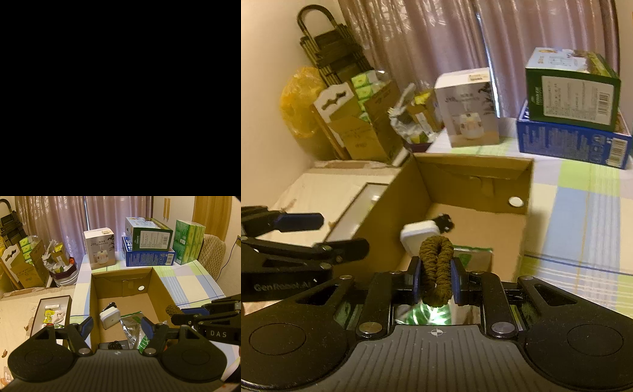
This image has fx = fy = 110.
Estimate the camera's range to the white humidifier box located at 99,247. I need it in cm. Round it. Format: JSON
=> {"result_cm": 50}
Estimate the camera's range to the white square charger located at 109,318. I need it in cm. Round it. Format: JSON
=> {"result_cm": 33}
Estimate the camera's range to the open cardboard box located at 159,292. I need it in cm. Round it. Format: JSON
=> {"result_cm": 34}
